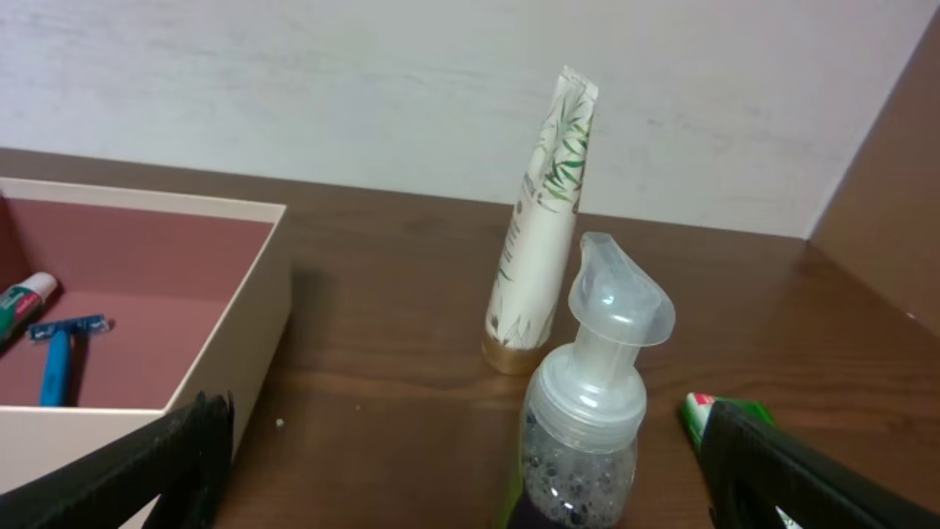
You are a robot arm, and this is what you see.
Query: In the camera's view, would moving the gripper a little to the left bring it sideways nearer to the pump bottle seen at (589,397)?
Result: No
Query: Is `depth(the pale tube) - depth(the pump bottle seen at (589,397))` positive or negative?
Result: Positive
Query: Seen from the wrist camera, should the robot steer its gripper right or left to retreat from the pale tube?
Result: Left
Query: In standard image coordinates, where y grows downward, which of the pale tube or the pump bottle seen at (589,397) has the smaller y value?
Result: The pale tube
